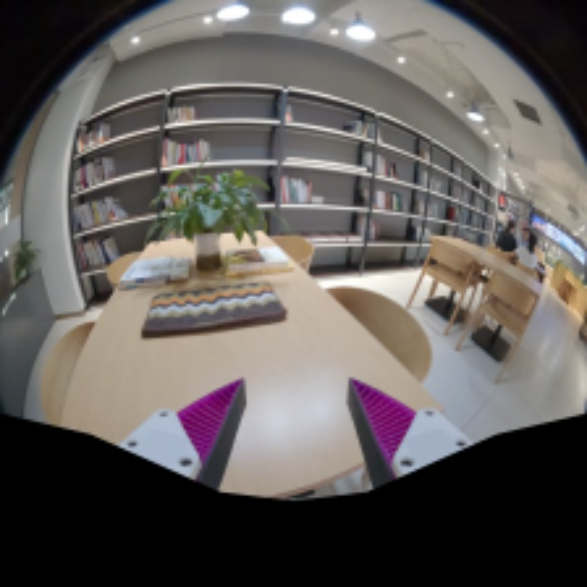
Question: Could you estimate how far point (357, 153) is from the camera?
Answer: That's 2.25 m.

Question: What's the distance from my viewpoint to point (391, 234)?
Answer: 2.99 m, roughly.

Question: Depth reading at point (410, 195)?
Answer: Estimated at 2.75 m.

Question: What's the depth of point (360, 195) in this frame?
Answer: About 2.48 m from the camera.

